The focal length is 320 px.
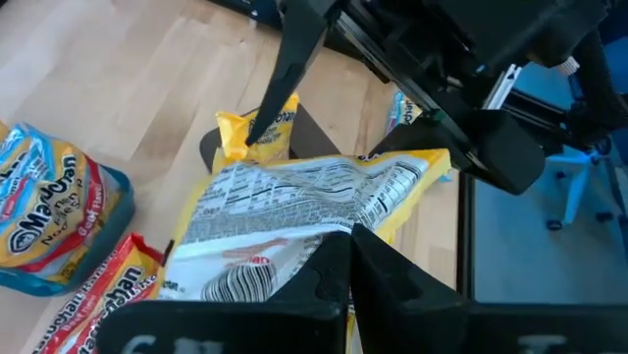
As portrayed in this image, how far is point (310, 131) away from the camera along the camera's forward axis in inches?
15.74

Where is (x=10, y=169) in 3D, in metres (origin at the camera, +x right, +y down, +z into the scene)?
(-0.269, -0.010, 0.276)

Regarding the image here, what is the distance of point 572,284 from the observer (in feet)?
5.103

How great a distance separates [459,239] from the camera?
0.486 meters

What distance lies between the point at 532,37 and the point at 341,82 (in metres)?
0.446

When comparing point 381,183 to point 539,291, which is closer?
point 381,183

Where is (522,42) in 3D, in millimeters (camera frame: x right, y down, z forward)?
(74, -50, 113)

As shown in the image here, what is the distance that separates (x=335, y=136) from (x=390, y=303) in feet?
1.446

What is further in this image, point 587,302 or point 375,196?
point 587,302

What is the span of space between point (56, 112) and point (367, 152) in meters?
0.420

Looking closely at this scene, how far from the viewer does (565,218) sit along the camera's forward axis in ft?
5.349

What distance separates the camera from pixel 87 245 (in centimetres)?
29.2

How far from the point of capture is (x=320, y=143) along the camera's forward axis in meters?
0.402

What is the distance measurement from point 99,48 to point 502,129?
51.4 cm

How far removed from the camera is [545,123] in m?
0.619

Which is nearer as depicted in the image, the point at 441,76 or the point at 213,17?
the point at 441,76

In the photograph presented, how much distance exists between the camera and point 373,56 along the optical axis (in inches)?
6.72

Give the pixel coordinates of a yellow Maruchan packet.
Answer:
[305, 212]
